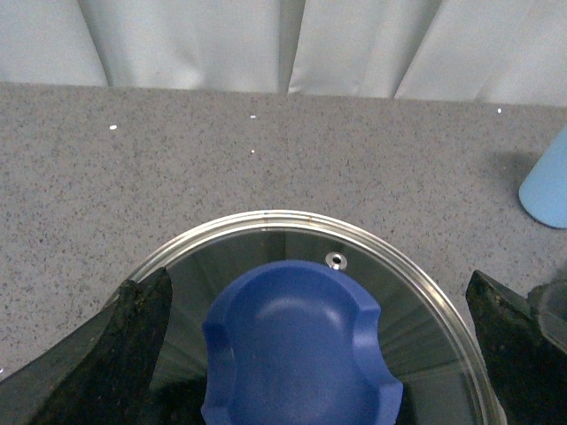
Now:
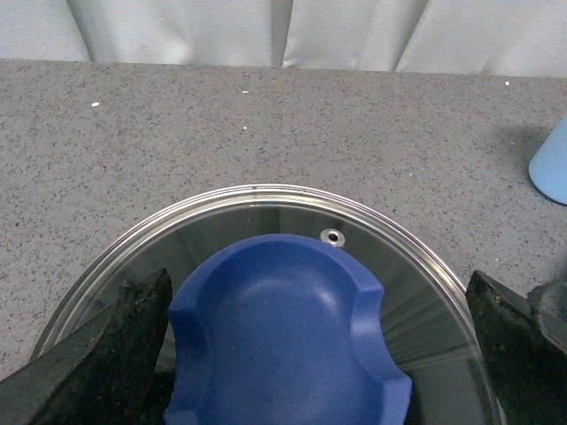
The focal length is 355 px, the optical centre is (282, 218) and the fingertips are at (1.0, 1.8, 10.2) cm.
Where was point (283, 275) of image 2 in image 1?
[296, 296]
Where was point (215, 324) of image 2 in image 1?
[240, 337]
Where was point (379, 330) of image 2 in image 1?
[377, 344]
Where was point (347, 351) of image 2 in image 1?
[349, 361]
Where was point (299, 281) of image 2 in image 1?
[308, 301]
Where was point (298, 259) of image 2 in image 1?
[307, 282]
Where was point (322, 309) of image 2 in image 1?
[329, 325]
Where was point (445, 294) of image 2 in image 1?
[436, 313]
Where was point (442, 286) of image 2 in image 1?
[434, 305]
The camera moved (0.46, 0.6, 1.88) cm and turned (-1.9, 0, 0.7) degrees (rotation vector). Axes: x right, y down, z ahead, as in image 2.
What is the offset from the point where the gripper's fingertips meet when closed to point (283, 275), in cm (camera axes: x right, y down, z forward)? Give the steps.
In image 1: (296, 296)
Lens distortion: small
With the camera's turn undone = (296, 296) rotated by (1.9, 0, -0.7) degrees = (297, 284)
Parallax in x = 297 - 283 = 14 px
Pixels from centre = 297 - 282 = 15 px
Depth = (focal length * move right - pixels from centre * move ahead) / parallax = (355 * 0.46 - 15 * 1.88) / 14 = (163.3 - 28.2) / 14 = 135.1 / 14 = 9.7 cm
Right of the camera = (x - centre x) * depth / focal length = (283 - 282) * 9.7 / 355 = 0.0 cm
Down from the camera = (y - centre y) * depth / focal length = (275 - 218) * 9.7 / 355 = 1.6 cm
From the fingertips = (right, down, depth) - fingertips = (0.0, 1.6, 9.7) - (1.0, 1.8, 10.2) = (-1.0, -0.2, -0.5) cm
Between the fingers? yes
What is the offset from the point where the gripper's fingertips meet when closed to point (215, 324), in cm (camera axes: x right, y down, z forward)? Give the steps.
In image 1: (240, 337)
Lens distortion: small
With the camera's turn undone = (240, 337) rotated by (1.9, 0, -0.7) degrees = (242, 325)
Parallax in x = 242 - 215 = 27 px
Pixels from centre = 242 - 282 = -40 px
Depth = (focal length * move right - pixels from centre * move ahead) / parallax = (355 * 0.46 - (-40) * 1.88) / 27 = (163.3 - (-75.2)) / 27 = 238.5 / 27 = 8.8 cm
Right of the camera = (x - centre x) * depth / focal length = (215 - 282) * 8.8 / 355 = -1.7 cm
Down from the camera = (y - centre y) * depth / focal length = (324 - 218) * 8.8 / 355 = 2.6 cm
From the fingertips = (right, down, depth) - fingertips = (-1.7, 2.6, 8.8) - (1.0, 1.8, 10.2) = (-2.7, 0.8, -1.4) cm
Between the fingers? maybe
